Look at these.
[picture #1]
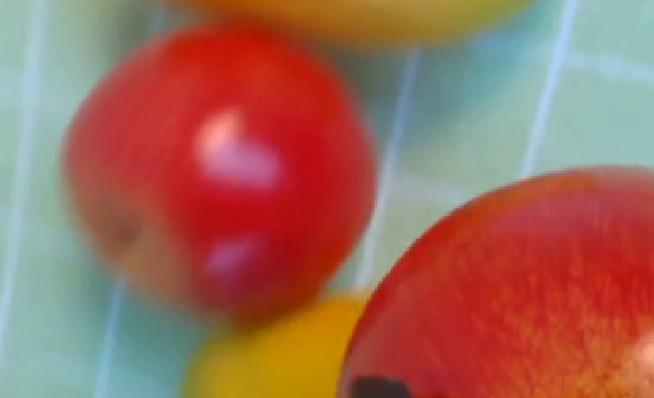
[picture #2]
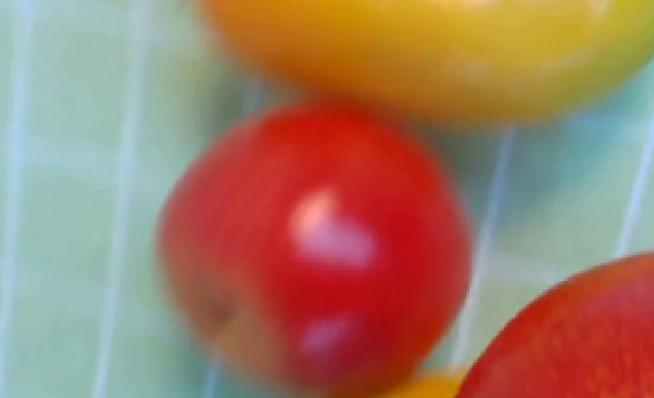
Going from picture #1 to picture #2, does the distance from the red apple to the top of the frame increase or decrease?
increase

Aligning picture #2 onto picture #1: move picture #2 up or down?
up

